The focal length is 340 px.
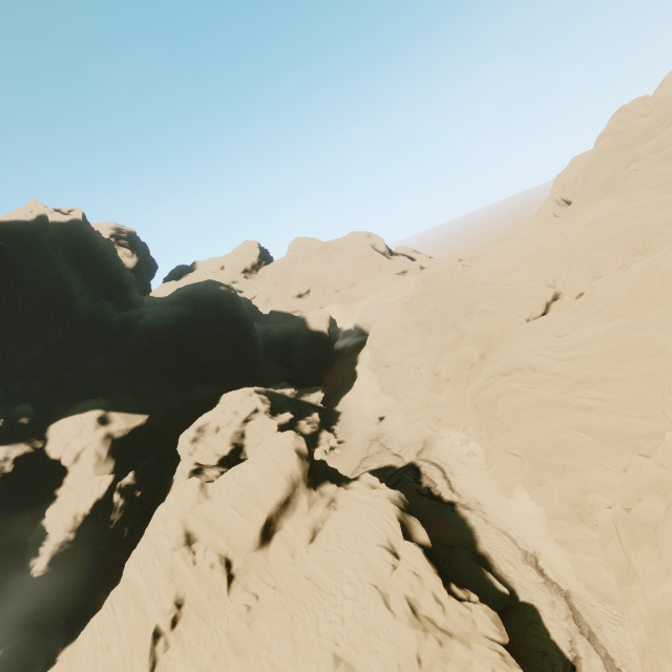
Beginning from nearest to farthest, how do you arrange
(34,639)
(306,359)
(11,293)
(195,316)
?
(34,639), (11,293), (195,316), (306,359)

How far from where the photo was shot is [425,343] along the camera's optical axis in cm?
4500

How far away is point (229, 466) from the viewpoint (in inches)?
1560

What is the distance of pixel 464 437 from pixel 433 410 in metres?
5.22

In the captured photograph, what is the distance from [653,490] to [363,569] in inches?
633

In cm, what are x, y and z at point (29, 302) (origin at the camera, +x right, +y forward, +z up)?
(-3846, 4222, 416)

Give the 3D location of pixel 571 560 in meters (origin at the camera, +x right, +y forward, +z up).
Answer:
(14.39, 20.52, -13.69)

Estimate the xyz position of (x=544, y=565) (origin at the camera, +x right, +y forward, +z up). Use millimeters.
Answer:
(13220, 21312, -14552)

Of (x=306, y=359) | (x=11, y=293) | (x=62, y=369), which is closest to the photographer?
(x=11, y=293)

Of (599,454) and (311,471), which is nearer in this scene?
(599,454)

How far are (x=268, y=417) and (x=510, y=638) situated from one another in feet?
105

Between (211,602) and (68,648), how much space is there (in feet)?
90.3

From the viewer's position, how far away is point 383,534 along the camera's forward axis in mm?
21047

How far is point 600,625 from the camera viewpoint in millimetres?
17641

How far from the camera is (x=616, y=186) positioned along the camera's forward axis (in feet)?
99.1

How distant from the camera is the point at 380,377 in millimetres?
54219

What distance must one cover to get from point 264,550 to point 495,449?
20407 mm

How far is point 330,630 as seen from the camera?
16.6 meters

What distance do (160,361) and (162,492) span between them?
20106mm

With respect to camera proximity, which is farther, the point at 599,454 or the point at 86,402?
the point at 86,402

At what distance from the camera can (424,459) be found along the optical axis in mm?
35281

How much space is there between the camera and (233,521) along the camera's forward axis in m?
22.0

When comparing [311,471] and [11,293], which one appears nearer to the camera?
[311,471]
